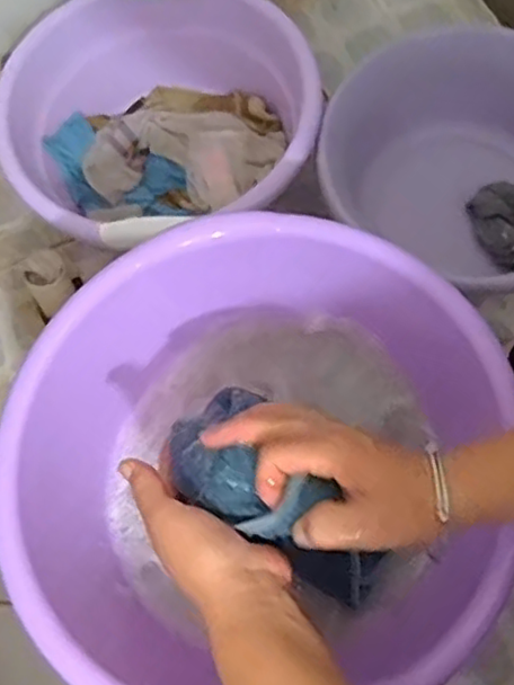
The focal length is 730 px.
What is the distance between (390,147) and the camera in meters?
1.056

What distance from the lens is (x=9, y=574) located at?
0.487 meters

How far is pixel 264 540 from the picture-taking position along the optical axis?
43.8 centimetres

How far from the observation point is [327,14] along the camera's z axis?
1.086m

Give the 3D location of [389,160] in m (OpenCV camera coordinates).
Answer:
(0.196, -0.270, 1.067)

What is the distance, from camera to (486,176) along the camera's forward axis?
39.34 inches

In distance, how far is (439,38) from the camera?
36.59 inches

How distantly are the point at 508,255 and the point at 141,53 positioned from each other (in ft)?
1.864

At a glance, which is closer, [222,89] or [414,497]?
[414,497]

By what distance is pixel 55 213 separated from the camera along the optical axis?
0.829m

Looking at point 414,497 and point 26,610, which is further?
point 26,610

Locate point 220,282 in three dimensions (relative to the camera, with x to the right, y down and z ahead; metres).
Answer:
(-0.030, -0.050, 0.610)

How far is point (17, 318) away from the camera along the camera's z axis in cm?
96.9

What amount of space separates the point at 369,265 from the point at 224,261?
0.384 feet

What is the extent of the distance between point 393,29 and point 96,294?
737 millimetres

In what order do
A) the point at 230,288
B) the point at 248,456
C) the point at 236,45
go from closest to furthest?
the point at 248,456 → the point at 230,288 → the point at 236,45

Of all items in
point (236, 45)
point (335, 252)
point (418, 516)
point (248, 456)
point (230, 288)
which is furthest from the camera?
point (236, 45)

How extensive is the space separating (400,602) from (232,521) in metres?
0.204

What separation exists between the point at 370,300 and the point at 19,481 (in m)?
0.292

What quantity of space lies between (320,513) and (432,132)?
0.755 metres

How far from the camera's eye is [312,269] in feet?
1.925

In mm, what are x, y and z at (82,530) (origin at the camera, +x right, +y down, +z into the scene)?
(-132, 143, 570)

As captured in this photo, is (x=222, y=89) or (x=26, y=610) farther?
(x=222, y=89)
